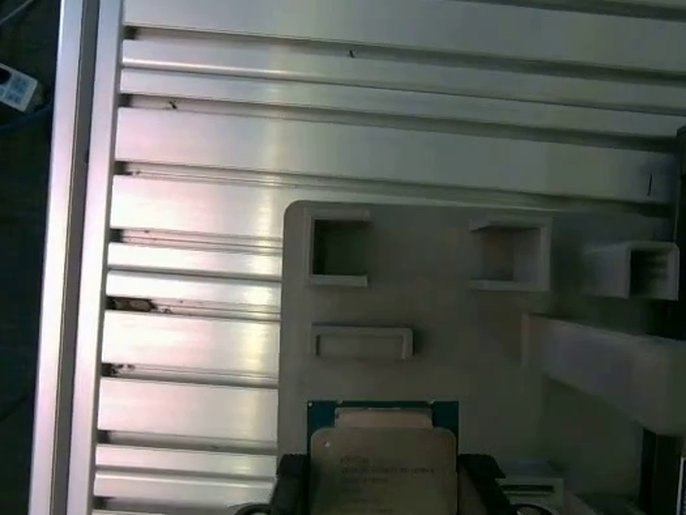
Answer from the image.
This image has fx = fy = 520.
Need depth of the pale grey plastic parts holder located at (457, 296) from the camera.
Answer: Around 11.8 inches.
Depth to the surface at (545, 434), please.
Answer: Around 11.8 inches.
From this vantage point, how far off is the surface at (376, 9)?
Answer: Around 12.2 inches.
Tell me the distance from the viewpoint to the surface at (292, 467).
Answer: Around 5.7 inches.
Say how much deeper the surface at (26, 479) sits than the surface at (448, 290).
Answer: Around 32.1 inches.
